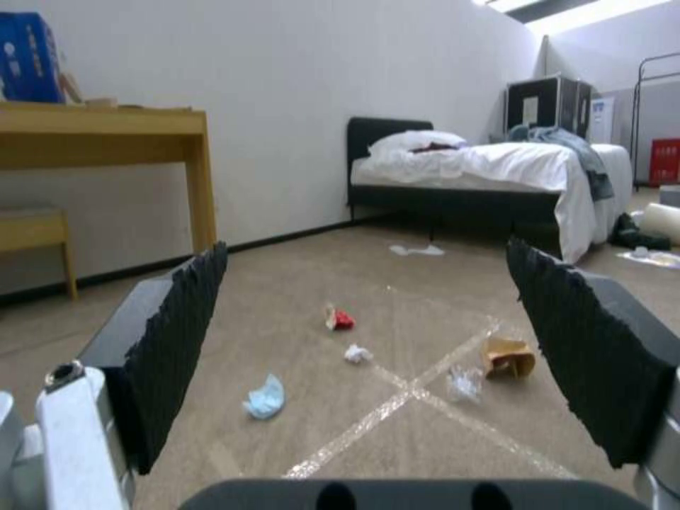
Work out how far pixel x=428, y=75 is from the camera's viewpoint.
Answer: Roughly 419 centimetres.
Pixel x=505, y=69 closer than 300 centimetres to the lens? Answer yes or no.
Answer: No.
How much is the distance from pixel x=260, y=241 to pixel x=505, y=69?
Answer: Roughly 463 centimetres.
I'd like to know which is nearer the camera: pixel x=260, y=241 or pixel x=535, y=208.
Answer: Pixel x=535, y=208.
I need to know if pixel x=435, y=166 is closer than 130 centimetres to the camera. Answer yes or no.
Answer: No.
